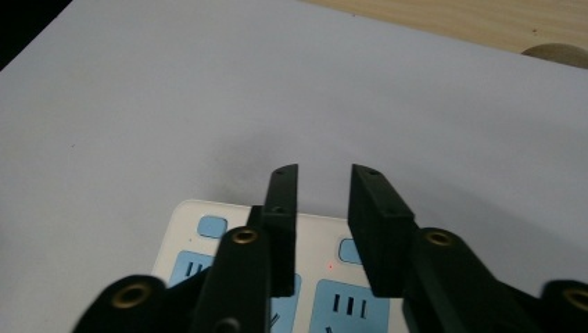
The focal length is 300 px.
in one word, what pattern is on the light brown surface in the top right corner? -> woodgrain
Depth to the strip @ (200, 232), please. -> 17.6cm
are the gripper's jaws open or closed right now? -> they're open, with a gap between them.
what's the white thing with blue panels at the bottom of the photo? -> a power strip
